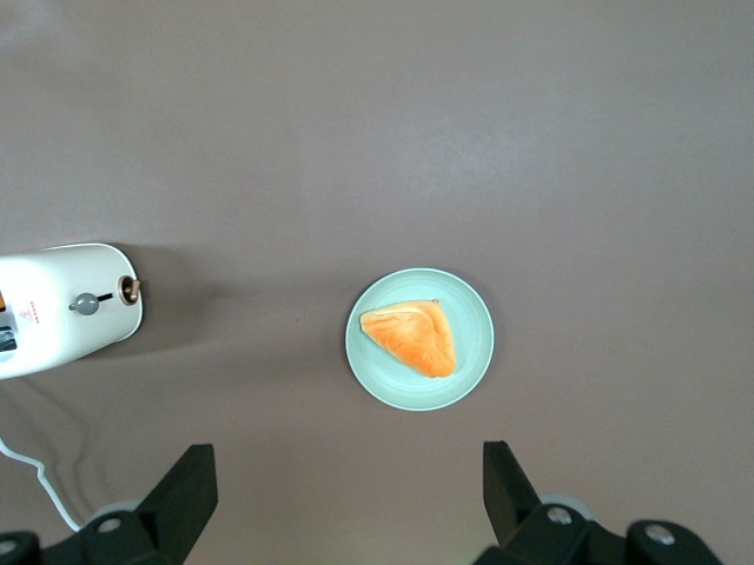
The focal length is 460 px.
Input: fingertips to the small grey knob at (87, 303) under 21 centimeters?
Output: Nope
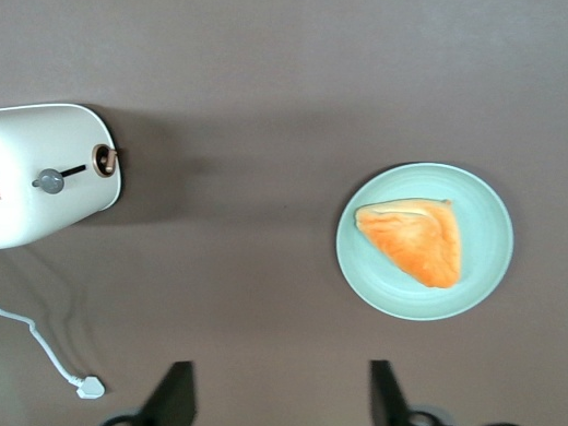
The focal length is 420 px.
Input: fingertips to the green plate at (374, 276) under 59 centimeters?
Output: Yep
